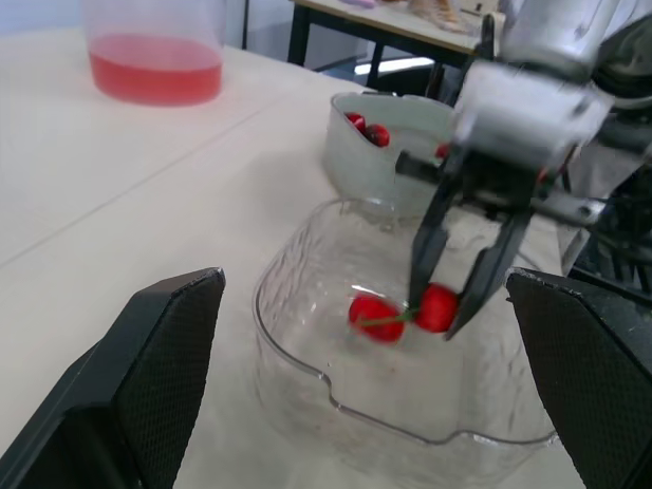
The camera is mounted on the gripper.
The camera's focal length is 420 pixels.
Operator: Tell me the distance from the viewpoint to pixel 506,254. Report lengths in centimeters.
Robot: 20.6cm
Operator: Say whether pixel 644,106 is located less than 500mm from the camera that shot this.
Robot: yes
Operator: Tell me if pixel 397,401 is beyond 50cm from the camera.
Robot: no
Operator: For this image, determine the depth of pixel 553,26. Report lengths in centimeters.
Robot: 17.8cm
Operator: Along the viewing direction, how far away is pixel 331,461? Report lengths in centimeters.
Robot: 21.6cm
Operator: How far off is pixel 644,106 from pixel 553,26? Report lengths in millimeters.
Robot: 101mm
